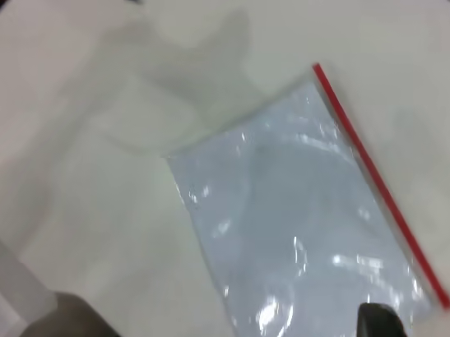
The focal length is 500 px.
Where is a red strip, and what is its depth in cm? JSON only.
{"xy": [442, 295], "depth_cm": 52.8}
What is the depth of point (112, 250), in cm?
65.7
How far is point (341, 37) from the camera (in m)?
0.630
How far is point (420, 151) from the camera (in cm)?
56.8
